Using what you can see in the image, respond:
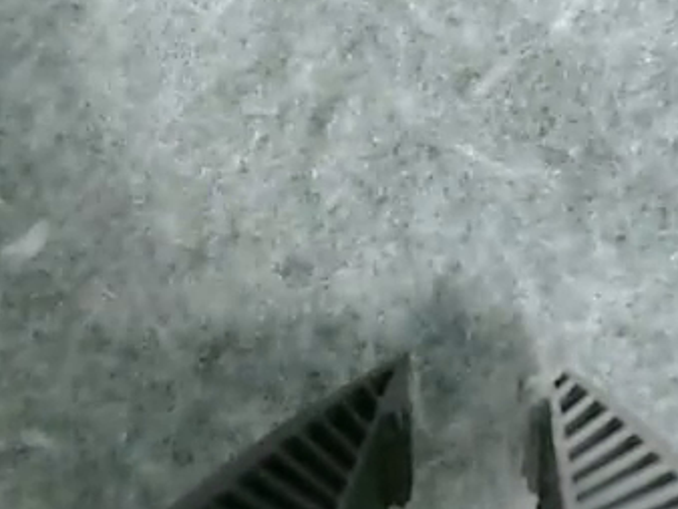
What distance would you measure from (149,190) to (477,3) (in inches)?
2.30

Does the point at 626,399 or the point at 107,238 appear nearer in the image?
the point at 626,399

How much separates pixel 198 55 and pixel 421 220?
45 mm

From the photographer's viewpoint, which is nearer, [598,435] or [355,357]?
[598,435]

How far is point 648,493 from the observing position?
3.73 inches

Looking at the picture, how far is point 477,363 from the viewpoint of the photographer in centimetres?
13.0

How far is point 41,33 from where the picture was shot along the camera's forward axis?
15.4 centimetres

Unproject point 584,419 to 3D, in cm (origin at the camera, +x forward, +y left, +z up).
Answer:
(11.0, -3.0, -2.0)

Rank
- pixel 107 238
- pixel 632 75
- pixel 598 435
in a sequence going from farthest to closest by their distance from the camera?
pixel 107 238 → pixel 632 75 → pixel 598 435

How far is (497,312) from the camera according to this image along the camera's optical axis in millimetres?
130

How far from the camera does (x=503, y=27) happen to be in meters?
0.132

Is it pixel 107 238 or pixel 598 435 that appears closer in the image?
pixel 598 435

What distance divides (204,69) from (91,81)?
1.9cm

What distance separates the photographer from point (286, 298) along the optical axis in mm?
139

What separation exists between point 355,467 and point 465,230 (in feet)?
0.132

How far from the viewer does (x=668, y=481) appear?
0.315 feet

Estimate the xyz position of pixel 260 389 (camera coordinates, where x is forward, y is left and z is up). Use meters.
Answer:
(0.139, 0.012, -0.020)

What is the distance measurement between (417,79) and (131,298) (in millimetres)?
56

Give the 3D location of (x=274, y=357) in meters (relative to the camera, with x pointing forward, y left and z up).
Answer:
(0.139, 0.010, -0.015)

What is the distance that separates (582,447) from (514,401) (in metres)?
0.025

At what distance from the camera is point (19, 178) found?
153mm

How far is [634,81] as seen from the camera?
0.414ft

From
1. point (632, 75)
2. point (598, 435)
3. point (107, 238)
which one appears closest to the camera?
point (598, 435)
